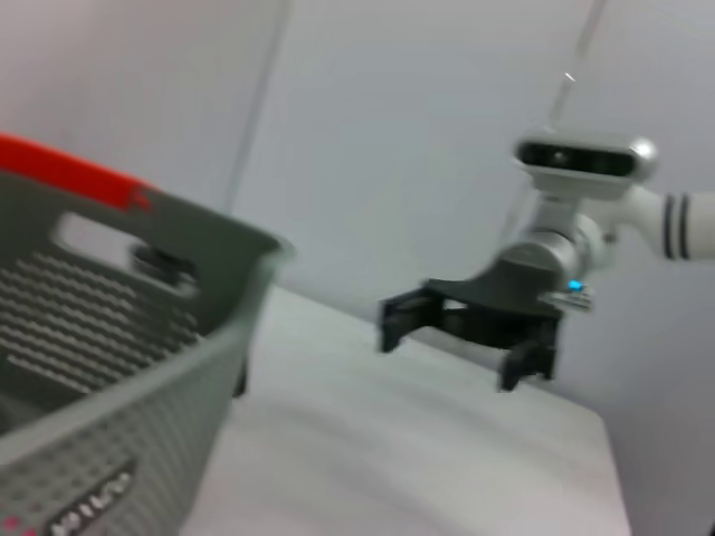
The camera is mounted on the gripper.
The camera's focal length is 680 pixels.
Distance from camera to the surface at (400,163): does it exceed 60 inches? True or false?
False.

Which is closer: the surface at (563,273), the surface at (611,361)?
The surface at (563,273).

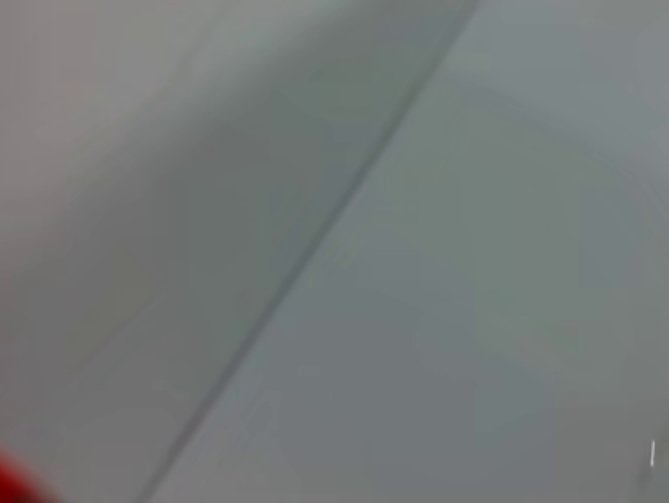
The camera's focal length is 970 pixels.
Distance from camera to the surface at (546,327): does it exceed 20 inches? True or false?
True.

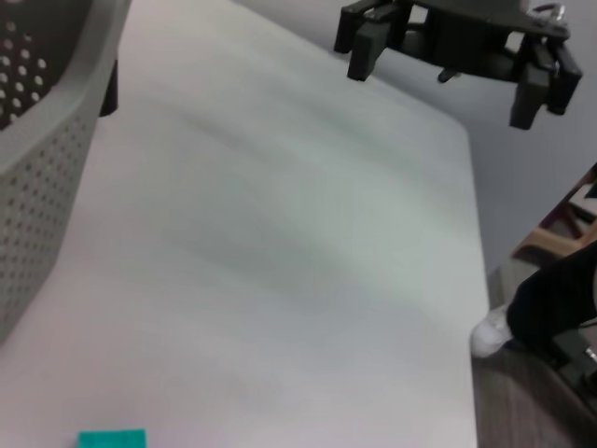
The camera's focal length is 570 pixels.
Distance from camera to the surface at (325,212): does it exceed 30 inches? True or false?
False.

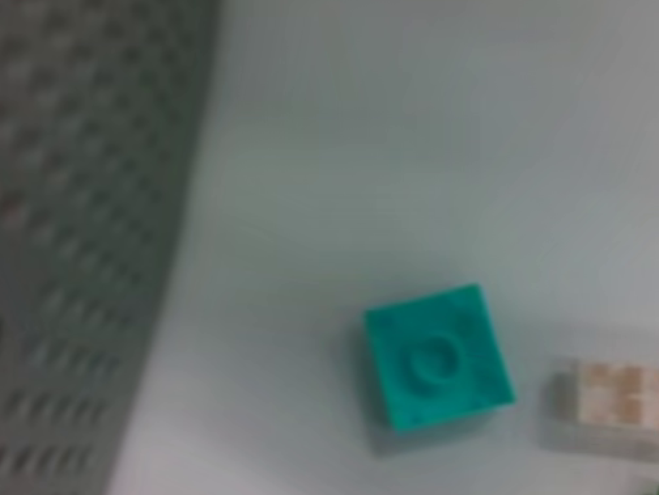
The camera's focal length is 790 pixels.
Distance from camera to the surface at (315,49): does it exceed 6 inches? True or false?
True.

